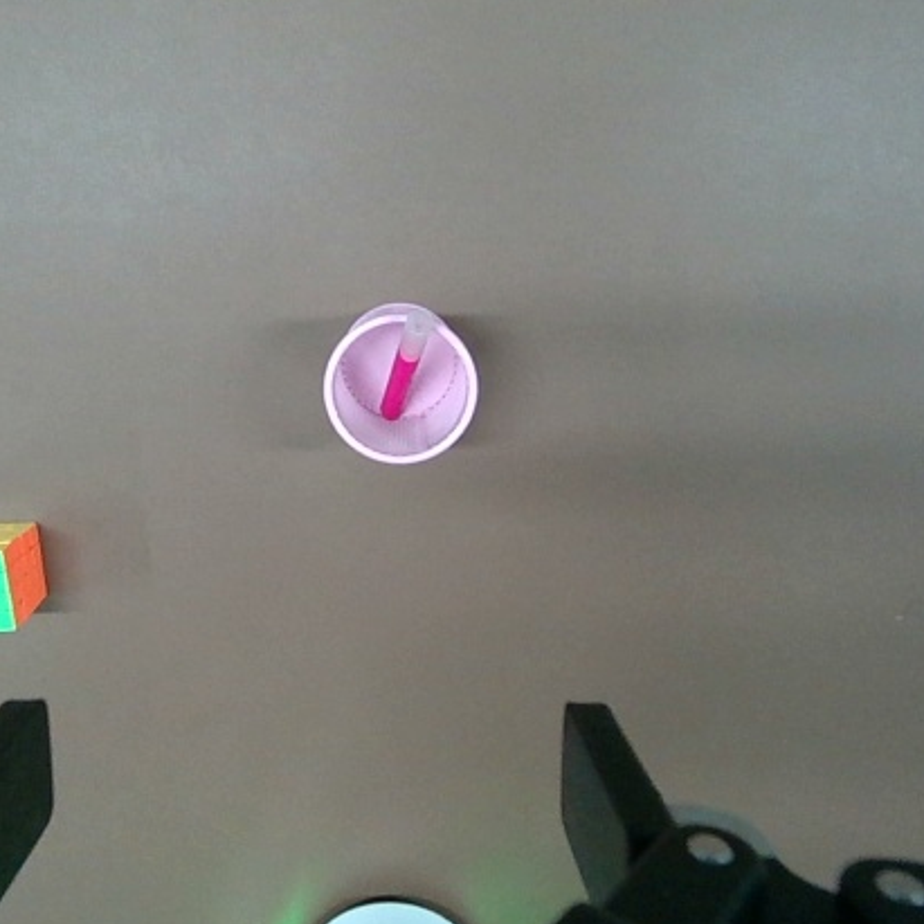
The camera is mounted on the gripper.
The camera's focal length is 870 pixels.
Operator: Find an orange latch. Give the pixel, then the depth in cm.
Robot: No orange latch in view, so I can't say.
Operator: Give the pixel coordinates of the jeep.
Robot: I don't see the jeep anywhere in the frame.
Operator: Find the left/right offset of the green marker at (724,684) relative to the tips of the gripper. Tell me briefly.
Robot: I can't spot any green marker.
